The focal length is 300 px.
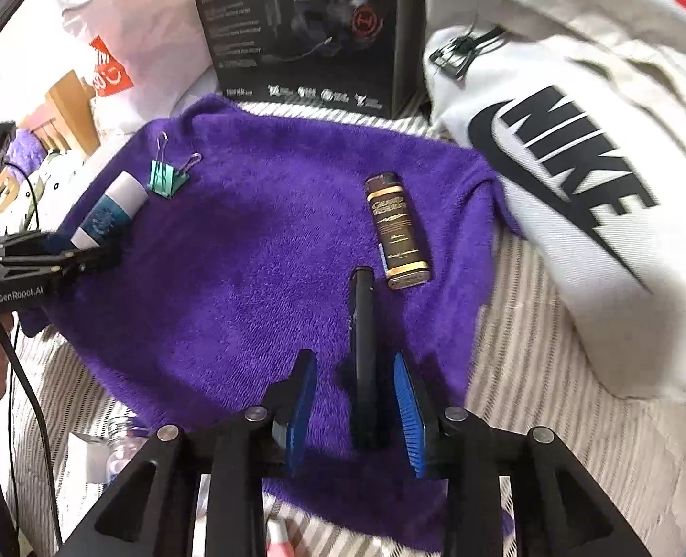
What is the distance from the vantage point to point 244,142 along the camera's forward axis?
217 millimetres

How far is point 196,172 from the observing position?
0.22 metres

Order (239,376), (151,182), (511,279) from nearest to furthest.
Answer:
1. (239,376)
2. (511,279)
3. (151,182)

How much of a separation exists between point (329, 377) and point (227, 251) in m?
0.10

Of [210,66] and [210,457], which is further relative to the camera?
[210,66]

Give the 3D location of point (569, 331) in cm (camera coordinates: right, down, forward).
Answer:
(14.1, 3.3, 14.2)

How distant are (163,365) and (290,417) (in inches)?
4.58

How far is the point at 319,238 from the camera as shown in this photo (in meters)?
0.18

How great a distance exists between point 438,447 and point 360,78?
10.65 inches

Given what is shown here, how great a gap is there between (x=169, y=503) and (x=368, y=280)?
12.2 centimetres

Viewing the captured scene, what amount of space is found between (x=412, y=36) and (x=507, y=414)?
0.28m

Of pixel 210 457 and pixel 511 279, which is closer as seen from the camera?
pixel 210 457

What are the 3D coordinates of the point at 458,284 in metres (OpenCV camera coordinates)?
(0.054, 0.003, 0.131)

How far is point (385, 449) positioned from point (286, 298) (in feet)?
0.31

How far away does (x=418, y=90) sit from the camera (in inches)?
9.86

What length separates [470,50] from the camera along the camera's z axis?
14.3cm

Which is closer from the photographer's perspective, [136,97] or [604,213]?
[604,213]

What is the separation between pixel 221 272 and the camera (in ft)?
0.57

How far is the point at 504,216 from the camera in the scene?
0.17m

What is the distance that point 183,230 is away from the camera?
0.19 meters

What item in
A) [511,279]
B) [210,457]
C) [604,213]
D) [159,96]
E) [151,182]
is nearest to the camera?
[210,457]

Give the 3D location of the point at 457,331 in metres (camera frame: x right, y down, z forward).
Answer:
(0.048, 0.022, 0.117)

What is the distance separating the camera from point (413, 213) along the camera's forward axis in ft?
0.56
